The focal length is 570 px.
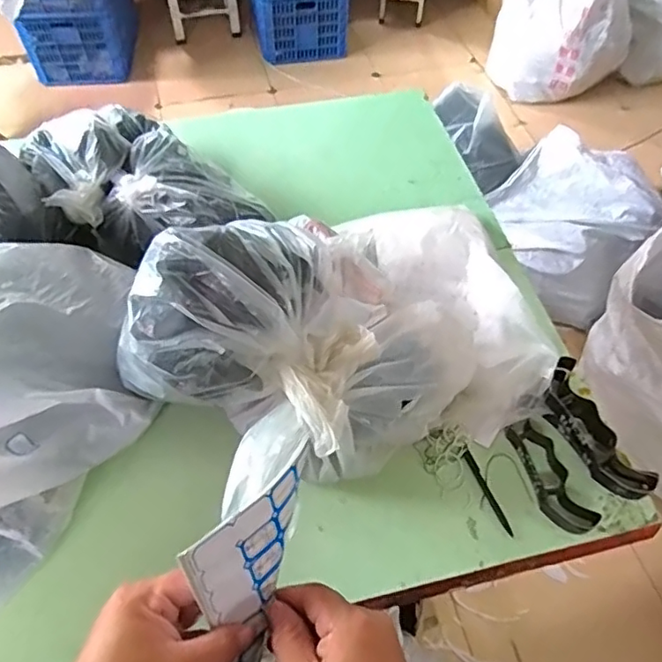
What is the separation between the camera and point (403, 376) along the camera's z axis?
0.730 m

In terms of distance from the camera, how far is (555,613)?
1.369 m

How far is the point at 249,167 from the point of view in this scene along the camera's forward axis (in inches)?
47.96

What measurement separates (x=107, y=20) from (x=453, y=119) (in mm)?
1632

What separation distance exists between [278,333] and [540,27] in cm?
224.4

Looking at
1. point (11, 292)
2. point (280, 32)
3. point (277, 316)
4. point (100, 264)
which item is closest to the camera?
point (277, 316)

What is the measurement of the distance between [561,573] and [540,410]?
0.781 m

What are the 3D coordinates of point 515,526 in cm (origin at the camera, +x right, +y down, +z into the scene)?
(25.0, 26.6, 76.6)

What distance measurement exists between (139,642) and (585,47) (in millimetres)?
2515

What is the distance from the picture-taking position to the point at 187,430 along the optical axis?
0.879 metres

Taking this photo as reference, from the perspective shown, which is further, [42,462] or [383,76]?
[383,76]

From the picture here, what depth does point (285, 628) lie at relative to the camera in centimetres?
35.0

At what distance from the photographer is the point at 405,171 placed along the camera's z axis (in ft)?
3.950

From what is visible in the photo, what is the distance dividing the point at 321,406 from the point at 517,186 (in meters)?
1.513

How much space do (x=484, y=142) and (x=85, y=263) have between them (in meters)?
1.379

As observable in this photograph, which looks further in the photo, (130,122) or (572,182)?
(572,182)

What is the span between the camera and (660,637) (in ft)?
4.216

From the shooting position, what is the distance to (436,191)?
46.31 inches

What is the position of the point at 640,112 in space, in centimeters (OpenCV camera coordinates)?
(123.8, -87.3, 229.5)

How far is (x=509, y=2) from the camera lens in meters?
2.376

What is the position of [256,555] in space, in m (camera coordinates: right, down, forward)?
(-0.048, 0.143, 0.360)

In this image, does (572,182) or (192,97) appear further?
(192,97)

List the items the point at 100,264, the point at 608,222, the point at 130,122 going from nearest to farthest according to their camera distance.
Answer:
the point at 100,264, the point at 130,122, the point at 608,222
